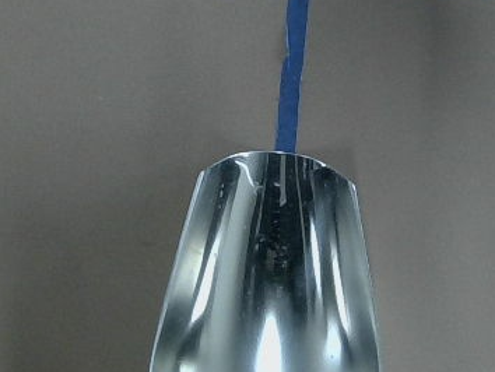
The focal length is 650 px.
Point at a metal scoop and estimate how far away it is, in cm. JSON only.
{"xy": [266, 367], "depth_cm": 27.6}
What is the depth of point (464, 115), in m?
0.305
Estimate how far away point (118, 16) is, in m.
0.303
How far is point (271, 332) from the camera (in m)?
0.279
